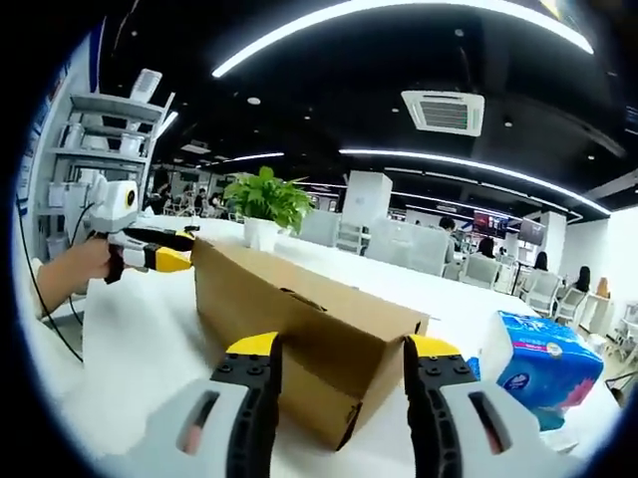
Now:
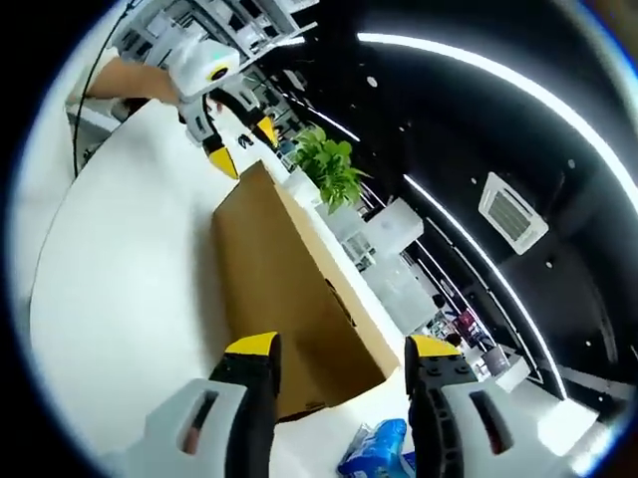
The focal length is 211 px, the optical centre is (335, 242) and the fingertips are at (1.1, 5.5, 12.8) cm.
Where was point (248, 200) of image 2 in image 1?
[207, 275]
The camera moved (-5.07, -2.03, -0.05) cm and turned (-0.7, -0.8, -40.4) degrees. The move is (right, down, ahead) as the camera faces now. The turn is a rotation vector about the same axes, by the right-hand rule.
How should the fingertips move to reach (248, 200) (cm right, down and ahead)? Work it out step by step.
In image 1: (207, 275)
Lens distortion: too large to triangulate
Estimated depth ≈ 24.2 cm
Right of the camera ≈ -10.8 cm
Down from the camera ≈ -5.2 cm
From the fingertips = (right, down, depth) - fingertips = (-10.8, -5.2, 24.2) - (1.1, 5.5, 12.8) = (-11.9, -10.7, 11.4) cm
Would closing now pinch that exact spot? no
